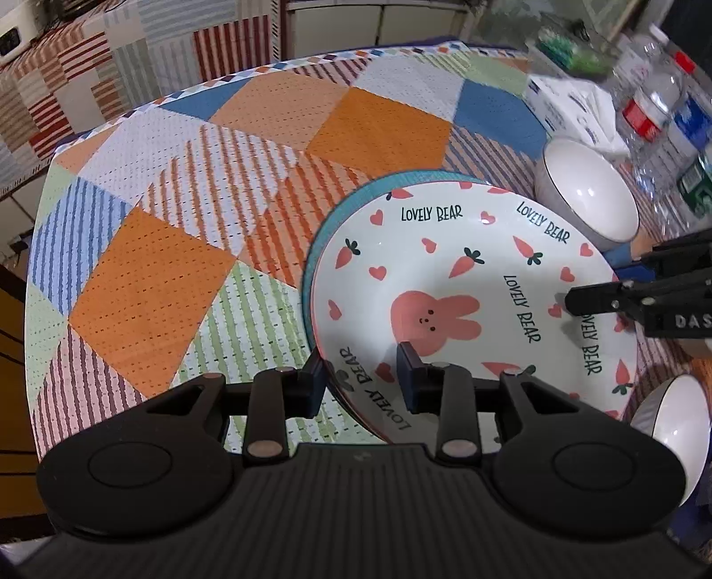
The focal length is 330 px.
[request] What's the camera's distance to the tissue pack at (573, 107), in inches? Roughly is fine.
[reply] approximately 12in
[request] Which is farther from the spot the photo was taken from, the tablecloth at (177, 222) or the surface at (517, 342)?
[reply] the tablecloth at (177, 222)
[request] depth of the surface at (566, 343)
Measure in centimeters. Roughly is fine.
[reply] approximately 18cm
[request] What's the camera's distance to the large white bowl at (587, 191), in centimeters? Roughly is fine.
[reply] approximately 28cm
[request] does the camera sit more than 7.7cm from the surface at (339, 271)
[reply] yes
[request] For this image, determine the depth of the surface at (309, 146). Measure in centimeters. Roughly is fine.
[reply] approximately 30cm
